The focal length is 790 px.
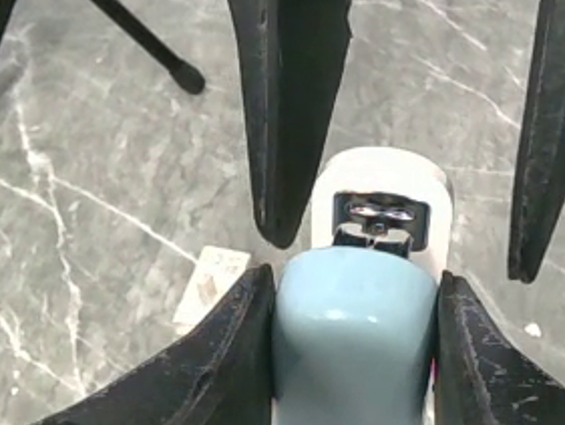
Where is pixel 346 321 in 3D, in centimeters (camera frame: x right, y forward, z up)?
(1.0, 12.3, -1.7)

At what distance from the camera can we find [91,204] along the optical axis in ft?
1.828

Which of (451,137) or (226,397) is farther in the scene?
(451,137)

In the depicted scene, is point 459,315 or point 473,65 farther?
point 473,65

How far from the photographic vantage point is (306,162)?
0.176 metres

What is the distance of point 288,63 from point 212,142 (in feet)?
1.372

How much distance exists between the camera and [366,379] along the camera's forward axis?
94 mm

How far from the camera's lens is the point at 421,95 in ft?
1.899

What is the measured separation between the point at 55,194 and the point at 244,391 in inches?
19.60

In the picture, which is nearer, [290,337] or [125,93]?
[290,337]

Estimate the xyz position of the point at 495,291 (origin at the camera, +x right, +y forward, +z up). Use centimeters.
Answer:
(13.2, 47.7, -4.9)

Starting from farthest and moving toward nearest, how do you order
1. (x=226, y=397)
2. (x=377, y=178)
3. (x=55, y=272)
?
(x=55, y=272)
(x=377, y=178)
(x=226, y=397)

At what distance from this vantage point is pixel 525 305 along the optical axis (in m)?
0.468

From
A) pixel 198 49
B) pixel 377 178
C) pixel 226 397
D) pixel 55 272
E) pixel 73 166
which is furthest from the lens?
pixel 198 49

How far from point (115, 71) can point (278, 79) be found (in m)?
0.497

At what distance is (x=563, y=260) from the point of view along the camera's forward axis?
482 mm

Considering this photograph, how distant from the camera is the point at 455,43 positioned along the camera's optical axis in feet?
1.996

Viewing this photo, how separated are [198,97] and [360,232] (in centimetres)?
46.7

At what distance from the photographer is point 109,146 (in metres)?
0.587

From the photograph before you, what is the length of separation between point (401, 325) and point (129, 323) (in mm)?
395

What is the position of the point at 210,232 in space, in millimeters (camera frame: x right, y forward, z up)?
(-46, 531, -13)

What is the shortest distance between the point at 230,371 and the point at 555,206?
0.258ft

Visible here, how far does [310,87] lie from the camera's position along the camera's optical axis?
0.173 meters
